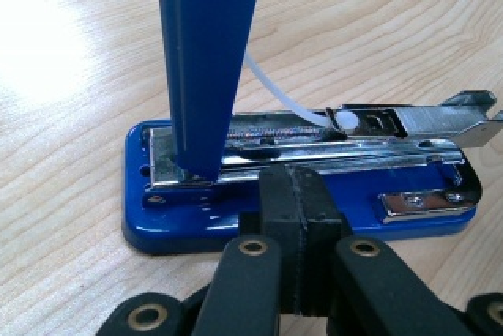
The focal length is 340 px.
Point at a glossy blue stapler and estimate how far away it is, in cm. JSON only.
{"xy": [390, 161], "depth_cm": 11.8}
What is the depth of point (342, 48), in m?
0.197
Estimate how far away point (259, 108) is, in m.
0.156
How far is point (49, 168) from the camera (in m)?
0.120
